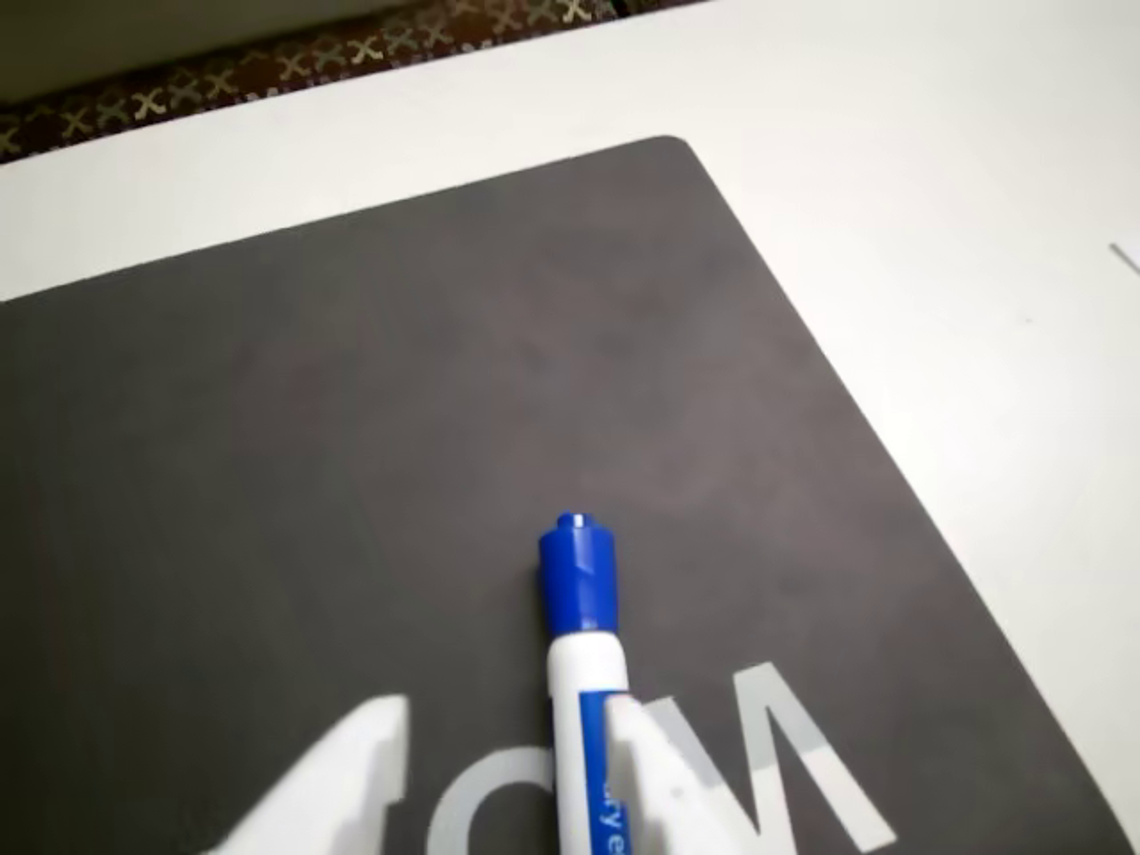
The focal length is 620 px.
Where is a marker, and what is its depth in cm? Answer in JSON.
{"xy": [576, 551], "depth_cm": 13.7}
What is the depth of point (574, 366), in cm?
18.0
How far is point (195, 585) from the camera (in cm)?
15.4
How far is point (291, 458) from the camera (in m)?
0.169
